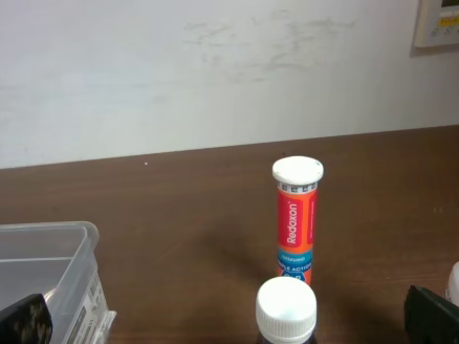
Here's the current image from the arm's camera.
Is the dark white-capped bottle located at x=285, y=321 less than 7 inches from where the fingers end?
yes

What depth does the camera see the white-capped orange tube located at x=297, y=227 at?
9.6 inches

Does the white-capped orange tube located at x=297, y=227 appear on the right-hand side relative to the gripper?
yes

